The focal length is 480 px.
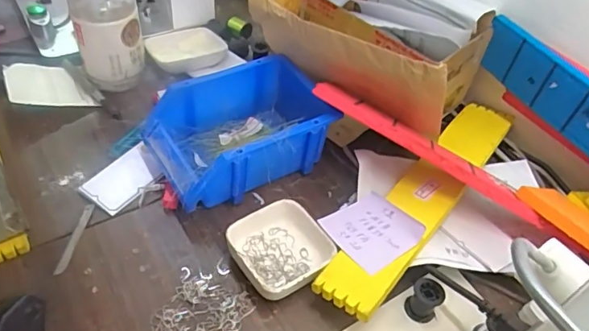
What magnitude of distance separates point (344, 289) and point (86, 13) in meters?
0.414

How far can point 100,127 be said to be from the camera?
568 mm

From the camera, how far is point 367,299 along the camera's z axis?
1.296 feet

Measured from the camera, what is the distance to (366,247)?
17.30 inches

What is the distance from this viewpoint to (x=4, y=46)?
25.91 inches

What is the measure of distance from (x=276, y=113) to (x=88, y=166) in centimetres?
22.3

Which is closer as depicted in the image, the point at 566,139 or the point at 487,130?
the point at 566,139

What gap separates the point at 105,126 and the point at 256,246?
0.253 meters

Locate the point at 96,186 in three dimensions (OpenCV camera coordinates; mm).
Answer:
(-208, 22, 501)

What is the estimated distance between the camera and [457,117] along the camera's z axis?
23.50 inches

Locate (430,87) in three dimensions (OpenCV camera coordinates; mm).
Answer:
(122, -70, 437)

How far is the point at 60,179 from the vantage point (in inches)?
19.82

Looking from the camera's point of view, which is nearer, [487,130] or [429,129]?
[429,129]

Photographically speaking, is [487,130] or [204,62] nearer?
[487,130]

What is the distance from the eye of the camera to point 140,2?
695mm

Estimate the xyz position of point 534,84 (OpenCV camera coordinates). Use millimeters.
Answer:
(252, -85, 512)

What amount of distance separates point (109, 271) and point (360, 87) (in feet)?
1.007

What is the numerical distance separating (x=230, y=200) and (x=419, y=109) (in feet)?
0.691

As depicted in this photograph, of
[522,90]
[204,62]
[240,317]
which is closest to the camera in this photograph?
[240,317]

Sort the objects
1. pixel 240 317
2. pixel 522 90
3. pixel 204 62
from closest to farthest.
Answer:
pixel 240 317 → pixel 522 90 → pixel 204 62

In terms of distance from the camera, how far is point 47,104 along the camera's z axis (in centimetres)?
57.3

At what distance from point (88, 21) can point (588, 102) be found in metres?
0.536

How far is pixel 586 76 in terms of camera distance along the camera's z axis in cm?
46.7
